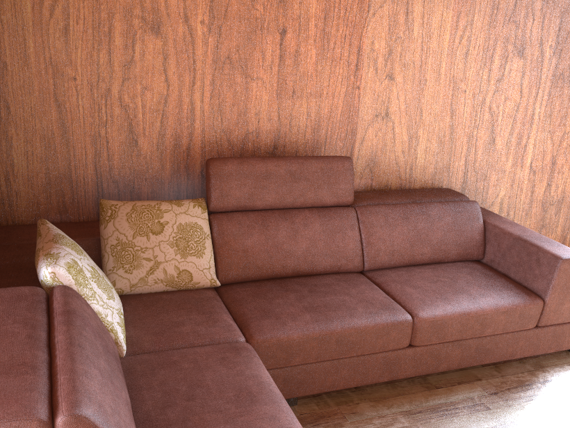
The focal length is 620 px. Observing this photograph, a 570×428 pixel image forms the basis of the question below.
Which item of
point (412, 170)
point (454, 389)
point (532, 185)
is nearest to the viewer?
point (454, 389)

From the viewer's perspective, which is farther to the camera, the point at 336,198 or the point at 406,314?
the point at 336,198

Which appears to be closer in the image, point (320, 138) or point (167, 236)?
point (167, 236)

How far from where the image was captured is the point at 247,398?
1658 millimetres

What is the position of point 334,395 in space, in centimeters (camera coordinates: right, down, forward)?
(18, 66, 225)

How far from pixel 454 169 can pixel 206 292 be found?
147cm

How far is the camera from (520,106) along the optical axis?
3.09 meters

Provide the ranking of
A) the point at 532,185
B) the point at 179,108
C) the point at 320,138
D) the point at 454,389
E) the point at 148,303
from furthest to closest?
the point at 532,185 → the point at 320,138 → the point at 179,108 → the point at 454,389 → the point at 148,303

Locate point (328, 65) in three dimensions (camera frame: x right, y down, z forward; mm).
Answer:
(188, -641, 2659)

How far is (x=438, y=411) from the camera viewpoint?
2.18m

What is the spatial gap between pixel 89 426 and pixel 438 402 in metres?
1.42

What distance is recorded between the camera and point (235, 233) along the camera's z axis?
240 cm

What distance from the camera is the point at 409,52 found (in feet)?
9.11

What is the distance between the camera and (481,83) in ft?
9.72

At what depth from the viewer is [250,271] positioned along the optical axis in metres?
2.39

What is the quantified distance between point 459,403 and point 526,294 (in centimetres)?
55

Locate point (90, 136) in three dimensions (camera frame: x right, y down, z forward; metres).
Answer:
(-0.75, -0.30, 2.40)

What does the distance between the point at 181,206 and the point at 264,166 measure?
368 millimetres

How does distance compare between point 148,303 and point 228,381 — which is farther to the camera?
point 148,303

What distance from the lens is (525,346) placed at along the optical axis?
8.13ft

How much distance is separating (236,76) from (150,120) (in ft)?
1.28

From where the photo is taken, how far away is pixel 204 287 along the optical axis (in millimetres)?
2319

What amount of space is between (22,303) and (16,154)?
94cm
